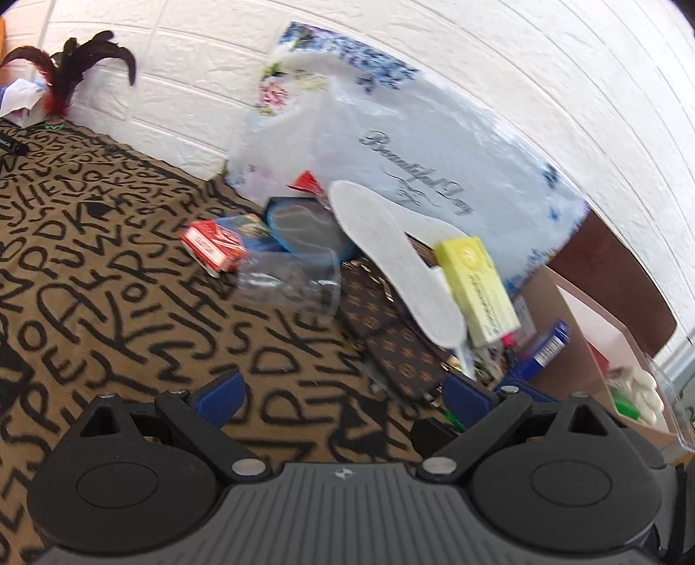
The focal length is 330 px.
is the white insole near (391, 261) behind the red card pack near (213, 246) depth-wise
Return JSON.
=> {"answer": true}
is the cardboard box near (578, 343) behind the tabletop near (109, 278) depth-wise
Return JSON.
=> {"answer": true}
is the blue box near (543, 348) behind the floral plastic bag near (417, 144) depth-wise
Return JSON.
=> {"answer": false}
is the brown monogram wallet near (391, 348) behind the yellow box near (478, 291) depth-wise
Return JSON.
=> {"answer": false}
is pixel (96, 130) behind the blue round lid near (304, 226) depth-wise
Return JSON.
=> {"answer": true}
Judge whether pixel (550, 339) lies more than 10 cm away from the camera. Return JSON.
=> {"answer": true}
